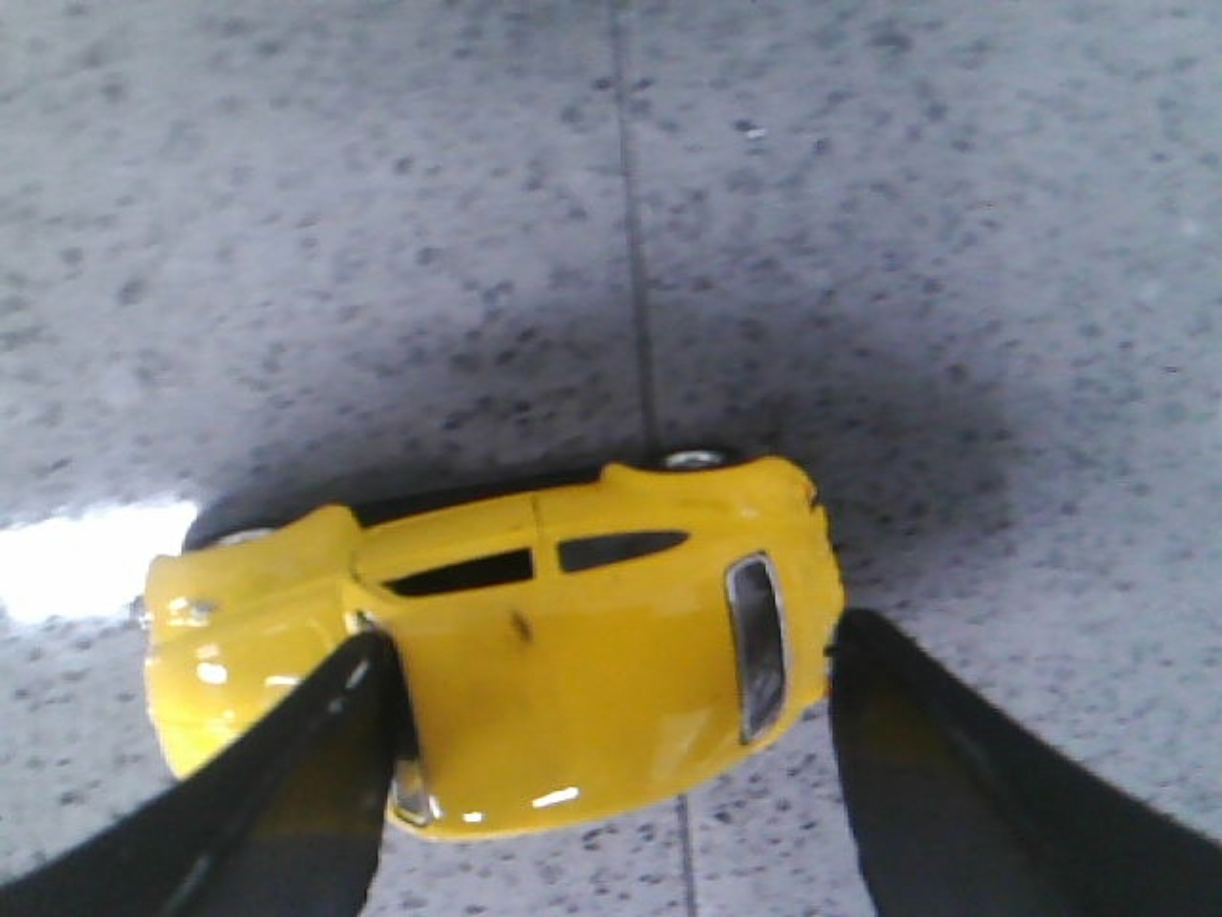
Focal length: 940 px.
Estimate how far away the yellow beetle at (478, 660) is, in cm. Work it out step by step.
True size ≈ 9.0 cm
Edges: (149, 710), (842, 605)
Size in pixels = √((842 - 149)² + (710 - 605)²) = 701 px
Distance from the camera = focal length · true size / size in pixels = 940 · 9.0 / 701 = 12.1 cm
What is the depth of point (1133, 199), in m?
0.16
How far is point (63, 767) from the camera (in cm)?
14.9
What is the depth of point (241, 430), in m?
0.14
